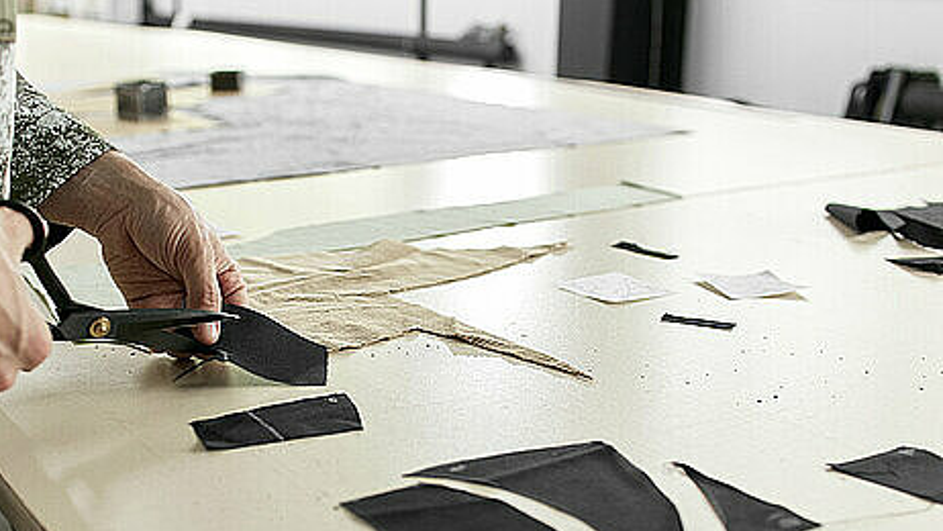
### What distance is the green patterned sleeve seen at (47,146) from the camera at?
1.32m.

### Determine the distance from the green patterned sleeve seen at (47,146) to the white paper scrap seen at (615,288).
0.42m.

### the depth at the fabric offcut seen at (352,131)?
2.18m.

### Which one is more distant from the lens: the tan fabric piece seen at (370,295) or the scissors?
The tan fabric piece.

